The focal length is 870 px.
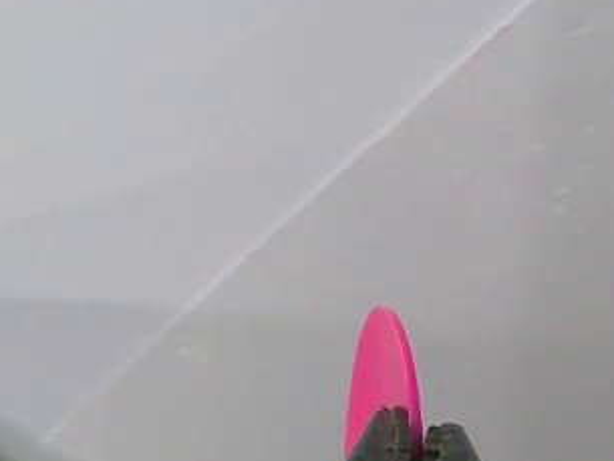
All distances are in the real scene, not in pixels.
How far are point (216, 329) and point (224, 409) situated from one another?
0.103m

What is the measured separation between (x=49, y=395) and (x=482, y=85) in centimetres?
60.4

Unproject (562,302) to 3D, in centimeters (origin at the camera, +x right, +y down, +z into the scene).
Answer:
(19.8, 5.5, 65.1)

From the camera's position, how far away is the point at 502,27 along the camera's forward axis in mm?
564

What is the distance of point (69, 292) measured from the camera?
862mm

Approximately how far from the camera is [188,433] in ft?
2.982

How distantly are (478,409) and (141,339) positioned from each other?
0.330 m

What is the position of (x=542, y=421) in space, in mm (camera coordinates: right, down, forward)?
(203, 164, 720)

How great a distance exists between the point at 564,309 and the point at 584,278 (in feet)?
0.111

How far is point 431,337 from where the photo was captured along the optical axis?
2.360 ft

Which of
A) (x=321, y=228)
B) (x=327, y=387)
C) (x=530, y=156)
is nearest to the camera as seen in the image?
(x=530, y=156)

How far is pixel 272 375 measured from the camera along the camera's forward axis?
0.817 m

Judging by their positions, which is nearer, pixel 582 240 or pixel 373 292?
pixel 582 240

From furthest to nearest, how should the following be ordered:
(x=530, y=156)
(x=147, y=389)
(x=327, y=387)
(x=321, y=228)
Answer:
(x=147, y=389), (x=327, y=387), (x=321, y=228), (x=530, y=156)

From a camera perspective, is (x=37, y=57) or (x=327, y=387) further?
(x=327, y=387)

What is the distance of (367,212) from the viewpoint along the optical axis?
682 mm

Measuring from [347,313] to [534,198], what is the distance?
0.203 m

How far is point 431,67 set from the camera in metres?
0.597

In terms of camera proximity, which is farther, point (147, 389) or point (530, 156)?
point (147, 389)

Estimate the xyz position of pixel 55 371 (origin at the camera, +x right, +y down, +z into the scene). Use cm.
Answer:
(-25.6, 14.8, 93.4)

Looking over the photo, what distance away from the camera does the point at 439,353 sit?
725mm

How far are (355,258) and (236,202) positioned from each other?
0.349 feet

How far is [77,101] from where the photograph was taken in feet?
2.422
